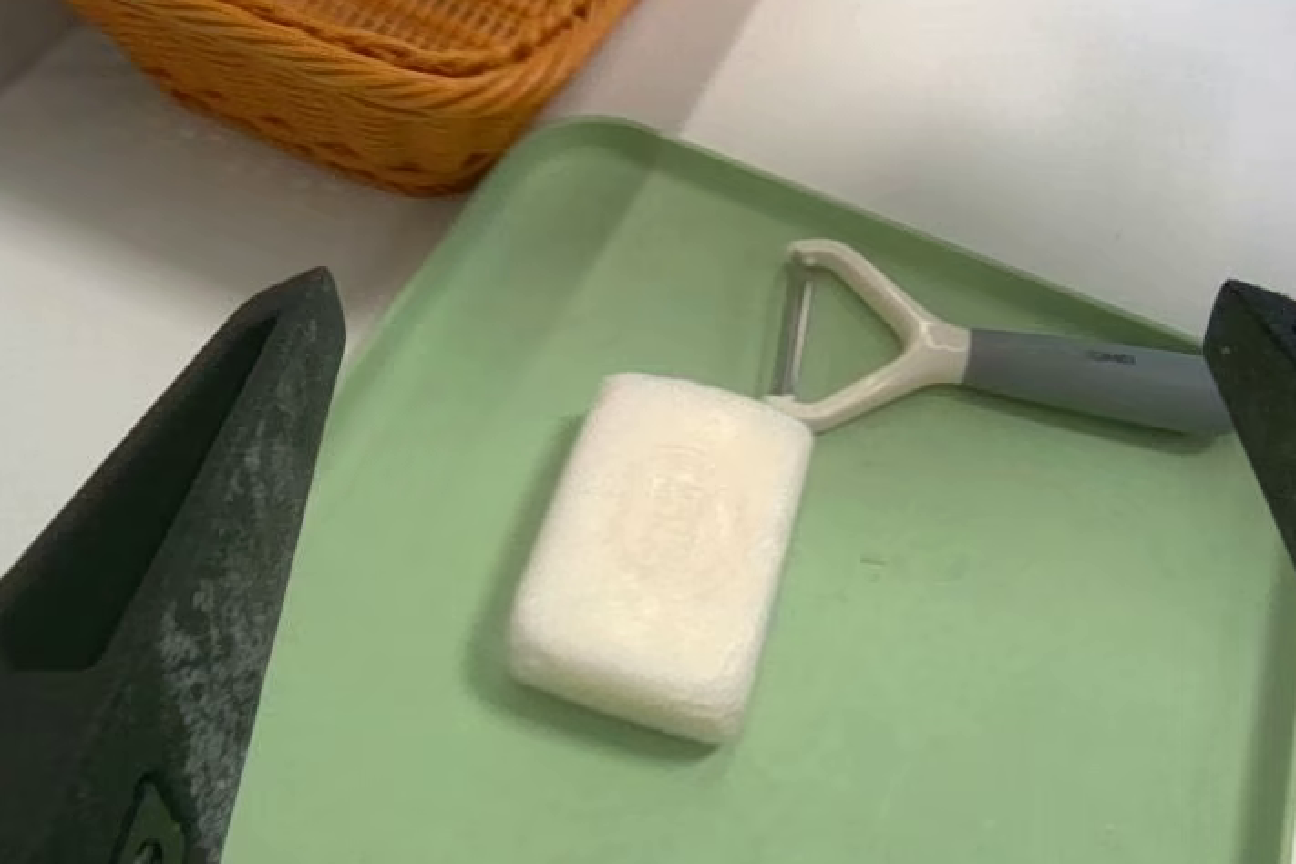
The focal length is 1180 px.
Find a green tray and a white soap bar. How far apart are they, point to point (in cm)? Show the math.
Green tray: pixel (997, 792), depth ≈ 28.7 cm
White soap bar: pixel (664, 527), depth ≈ 29.0 cm
Gap across the image ≈ 10.4 cm
Depth gap = 29.0 - 28.7 = 0.3 cm
Distance = √(gap across the image² + depth gap²) = √(10.4² + 0.3²) = 10.4 cm
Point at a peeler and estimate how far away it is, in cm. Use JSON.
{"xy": [1143, 387], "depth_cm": 34.0}
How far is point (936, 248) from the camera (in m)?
0.38
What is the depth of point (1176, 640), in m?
0.31
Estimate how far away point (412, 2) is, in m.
0.42
